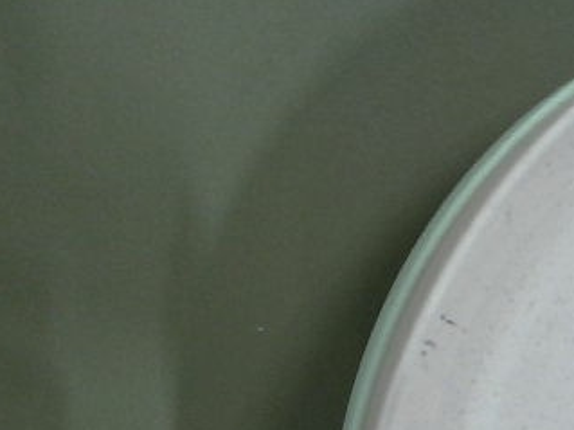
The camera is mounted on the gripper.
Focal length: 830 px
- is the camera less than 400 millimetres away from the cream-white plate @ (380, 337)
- Yes.
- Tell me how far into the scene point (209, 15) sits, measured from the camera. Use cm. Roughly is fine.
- About 18 centimetres.
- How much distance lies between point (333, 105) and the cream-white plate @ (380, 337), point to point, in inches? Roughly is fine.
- About 2 inches.
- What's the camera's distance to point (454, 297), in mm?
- About 175 millimetres.
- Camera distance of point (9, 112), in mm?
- About 170 millimetres.
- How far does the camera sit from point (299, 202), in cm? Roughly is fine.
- About 19 centimetres.
